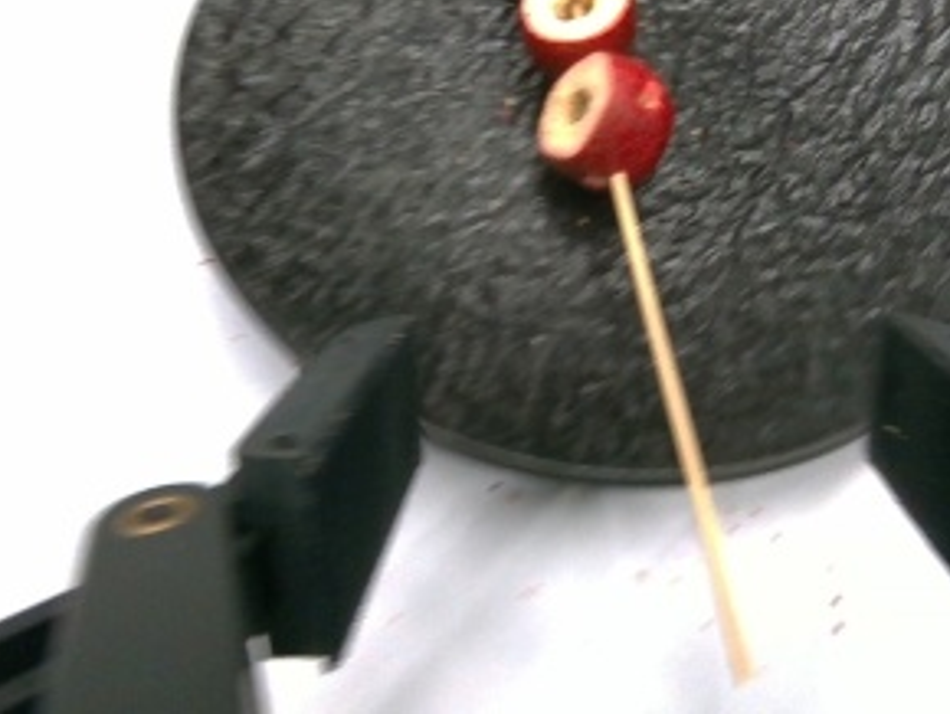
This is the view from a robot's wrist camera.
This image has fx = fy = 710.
Prompt: Is the pixel column number of the round black plate at (833,198) higher than that of the image's centre column?
Response: yes

Prompt: Dragging the round black plate at (833,198) to the right in the image: toward the centre or away from the centre?
Response: away from the centre

